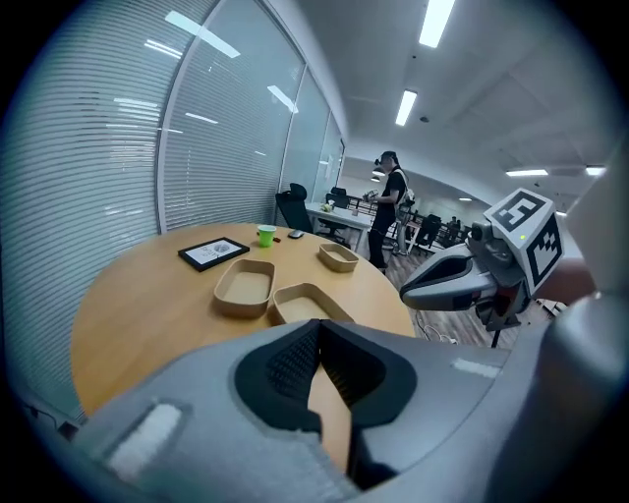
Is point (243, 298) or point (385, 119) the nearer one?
point (243, 298)

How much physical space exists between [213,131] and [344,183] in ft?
13.36

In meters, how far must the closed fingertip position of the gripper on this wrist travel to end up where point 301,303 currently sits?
0.24

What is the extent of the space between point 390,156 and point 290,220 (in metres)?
1.50

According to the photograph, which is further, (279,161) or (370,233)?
(370,233)

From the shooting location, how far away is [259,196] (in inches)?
49.13

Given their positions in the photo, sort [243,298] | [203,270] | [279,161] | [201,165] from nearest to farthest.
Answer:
1. [243,298]
2. [203,270]
3. [201,165]
4. [279,161]

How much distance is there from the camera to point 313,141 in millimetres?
1838

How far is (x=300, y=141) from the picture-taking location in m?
1.53

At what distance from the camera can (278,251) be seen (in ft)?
1.88

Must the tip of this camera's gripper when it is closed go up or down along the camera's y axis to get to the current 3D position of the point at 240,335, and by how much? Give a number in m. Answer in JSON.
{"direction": "down", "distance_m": 0.101}

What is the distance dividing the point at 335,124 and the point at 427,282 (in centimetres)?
339.2

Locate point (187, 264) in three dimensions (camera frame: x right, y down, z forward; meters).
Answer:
(-0.386, 0.047, 0.362)

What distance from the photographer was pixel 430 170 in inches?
125.10

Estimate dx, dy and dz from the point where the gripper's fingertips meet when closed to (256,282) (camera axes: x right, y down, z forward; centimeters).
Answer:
(-15.7, 2.9, 24.0)

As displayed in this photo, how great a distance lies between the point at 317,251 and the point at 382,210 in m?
1.42

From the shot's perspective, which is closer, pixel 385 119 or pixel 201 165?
pixel 201 165

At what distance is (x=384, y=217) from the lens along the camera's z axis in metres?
1.71

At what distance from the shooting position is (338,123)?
8.195 feet

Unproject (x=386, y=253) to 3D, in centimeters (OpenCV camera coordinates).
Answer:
(156.2, 10.4, 310.2)

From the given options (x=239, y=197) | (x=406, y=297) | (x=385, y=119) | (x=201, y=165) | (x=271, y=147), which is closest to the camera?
(x=406, y=297)

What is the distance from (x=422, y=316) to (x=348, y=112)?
4433 millimetres

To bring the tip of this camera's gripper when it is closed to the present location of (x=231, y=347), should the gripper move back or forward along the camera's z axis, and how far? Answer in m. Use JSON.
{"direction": "back", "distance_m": 0.050}

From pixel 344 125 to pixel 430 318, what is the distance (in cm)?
410.1

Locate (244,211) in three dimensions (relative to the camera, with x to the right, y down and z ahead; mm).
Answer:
(-582, -305, 1118)

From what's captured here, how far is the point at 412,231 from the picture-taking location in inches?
133.18

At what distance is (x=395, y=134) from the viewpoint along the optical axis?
3.08 metres
